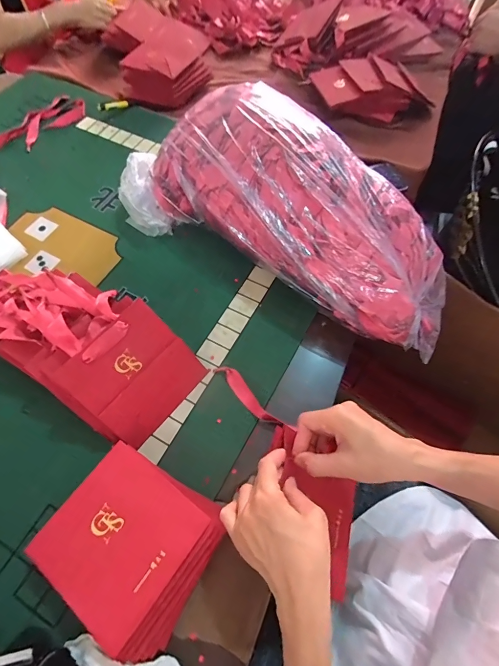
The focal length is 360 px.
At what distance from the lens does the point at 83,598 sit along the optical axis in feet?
1.10

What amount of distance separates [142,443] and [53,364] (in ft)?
0.48

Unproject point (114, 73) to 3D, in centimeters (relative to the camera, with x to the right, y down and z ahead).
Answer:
(-33.5, -64.1, 86.8)

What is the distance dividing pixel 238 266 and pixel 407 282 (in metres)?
0.24

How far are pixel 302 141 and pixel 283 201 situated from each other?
0.304ft

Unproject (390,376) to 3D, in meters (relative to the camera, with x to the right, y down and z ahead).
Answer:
(0.331, 0.104, 0.857)

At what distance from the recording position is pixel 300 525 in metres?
0.31

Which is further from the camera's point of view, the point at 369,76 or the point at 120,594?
the point at 369,76

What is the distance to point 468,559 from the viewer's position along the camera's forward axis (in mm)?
370

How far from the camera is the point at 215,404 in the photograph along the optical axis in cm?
47.7

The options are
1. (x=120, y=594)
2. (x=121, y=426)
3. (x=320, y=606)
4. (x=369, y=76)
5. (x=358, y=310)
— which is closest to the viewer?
(x=320, y=606)

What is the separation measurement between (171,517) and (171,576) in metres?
0.05

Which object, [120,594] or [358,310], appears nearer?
[120,594]

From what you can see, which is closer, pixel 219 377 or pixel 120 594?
pixel 120 594

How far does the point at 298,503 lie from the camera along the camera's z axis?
347 mm

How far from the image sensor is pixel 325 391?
0.52 meters

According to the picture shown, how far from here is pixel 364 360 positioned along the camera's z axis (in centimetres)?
85.4

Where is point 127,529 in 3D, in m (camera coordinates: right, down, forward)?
(-0.128, 0.206, 0.366)

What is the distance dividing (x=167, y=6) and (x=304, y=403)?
1.17 m

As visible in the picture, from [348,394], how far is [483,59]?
2.763ft

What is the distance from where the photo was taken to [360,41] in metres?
0.84

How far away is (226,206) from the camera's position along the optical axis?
0.52m

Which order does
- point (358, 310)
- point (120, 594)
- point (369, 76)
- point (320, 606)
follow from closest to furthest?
point (320, 606)
point (120, 594)
point (358, 310)
point (369, 76)
